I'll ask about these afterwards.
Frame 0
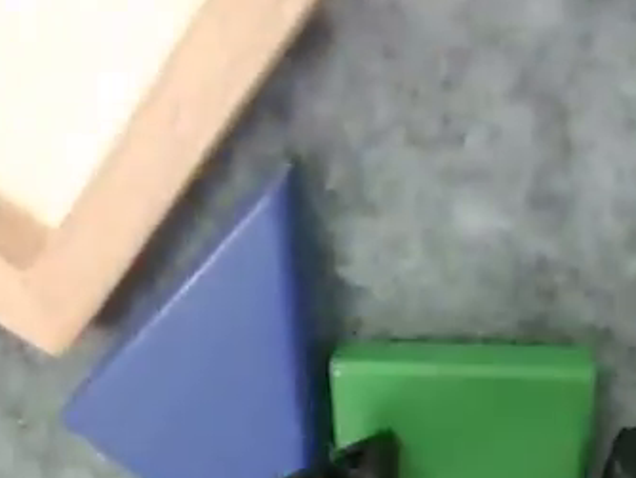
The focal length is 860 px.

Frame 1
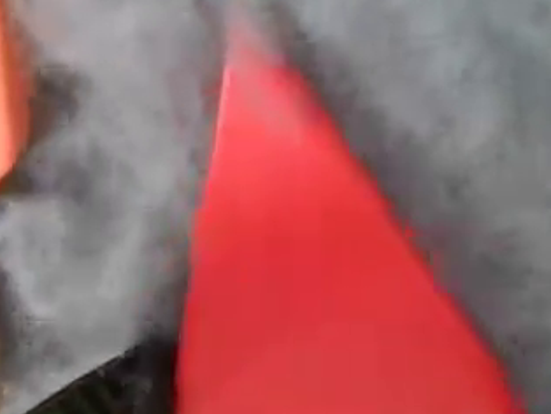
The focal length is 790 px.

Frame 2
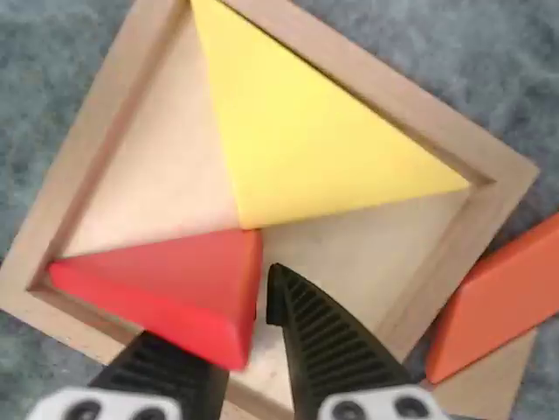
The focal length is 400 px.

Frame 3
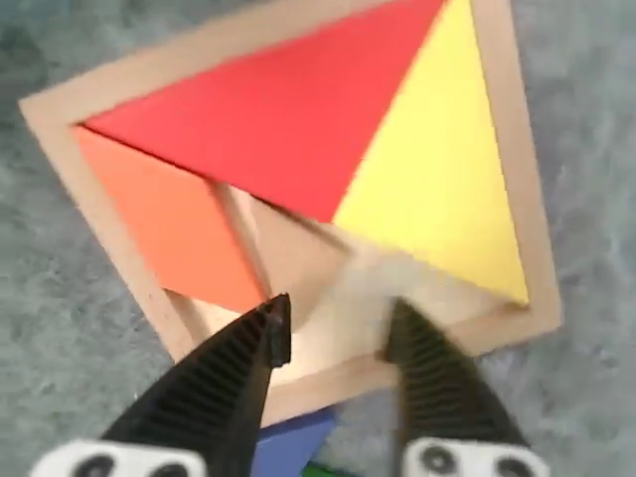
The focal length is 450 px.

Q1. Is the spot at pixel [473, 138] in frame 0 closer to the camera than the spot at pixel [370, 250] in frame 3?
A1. yes

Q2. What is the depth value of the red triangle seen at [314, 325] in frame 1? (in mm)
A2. approximately 104mm

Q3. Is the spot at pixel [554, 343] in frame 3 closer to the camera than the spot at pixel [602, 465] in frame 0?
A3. no

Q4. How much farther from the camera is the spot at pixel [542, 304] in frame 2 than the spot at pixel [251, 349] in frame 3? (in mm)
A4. 21mm

